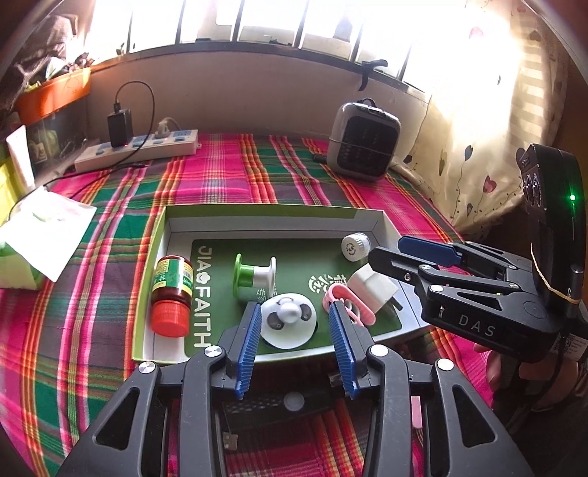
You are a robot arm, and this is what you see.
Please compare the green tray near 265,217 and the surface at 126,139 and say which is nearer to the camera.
green tray near 265,217

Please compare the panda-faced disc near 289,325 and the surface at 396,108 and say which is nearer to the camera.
panda-faced disc near 289,325

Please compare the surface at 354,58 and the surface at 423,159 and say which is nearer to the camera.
surface at 354,58

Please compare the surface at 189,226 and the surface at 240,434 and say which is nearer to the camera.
surface at 240,434

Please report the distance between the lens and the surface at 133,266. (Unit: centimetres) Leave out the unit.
17.6

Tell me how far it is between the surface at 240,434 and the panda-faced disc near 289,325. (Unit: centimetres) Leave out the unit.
8.7

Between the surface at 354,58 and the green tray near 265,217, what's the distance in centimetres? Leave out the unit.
48.4

